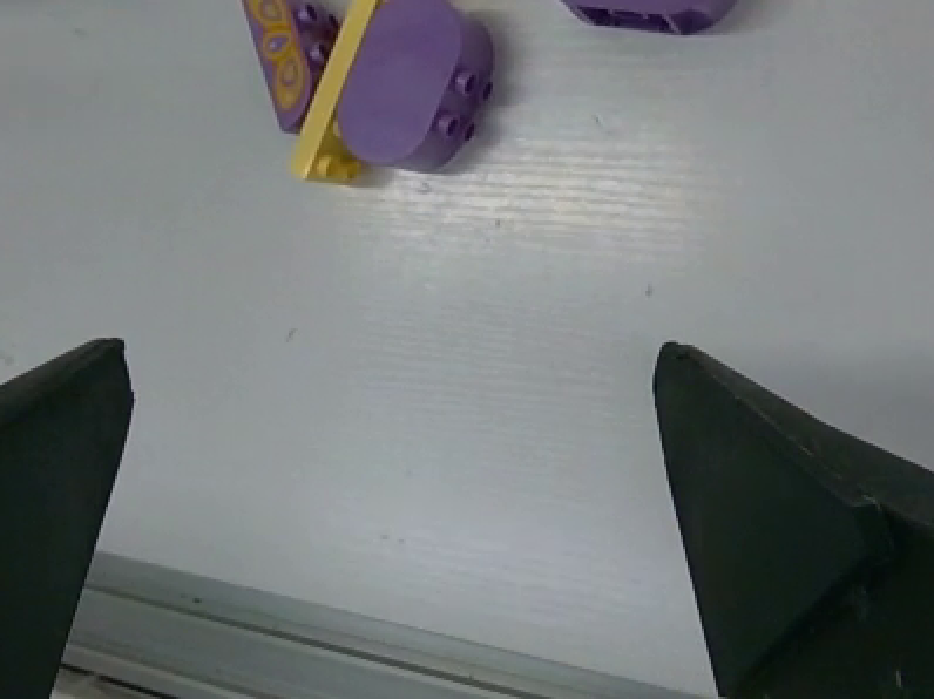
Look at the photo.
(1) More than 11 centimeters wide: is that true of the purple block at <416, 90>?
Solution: No
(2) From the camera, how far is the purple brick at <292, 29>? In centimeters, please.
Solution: 34.2
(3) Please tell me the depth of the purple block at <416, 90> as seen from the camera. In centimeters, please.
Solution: 32.1
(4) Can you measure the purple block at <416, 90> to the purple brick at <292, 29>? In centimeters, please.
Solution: 5.7
